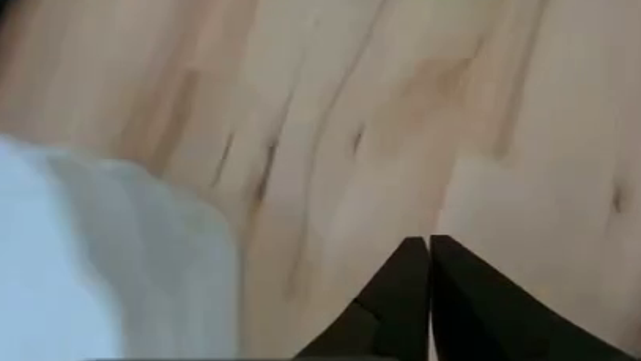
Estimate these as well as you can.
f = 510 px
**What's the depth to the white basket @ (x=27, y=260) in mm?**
244

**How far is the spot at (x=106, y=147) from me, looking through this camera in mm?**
251

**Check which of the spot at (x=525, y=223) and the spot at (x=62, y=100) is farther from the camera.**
spot at (x=62, y=100)

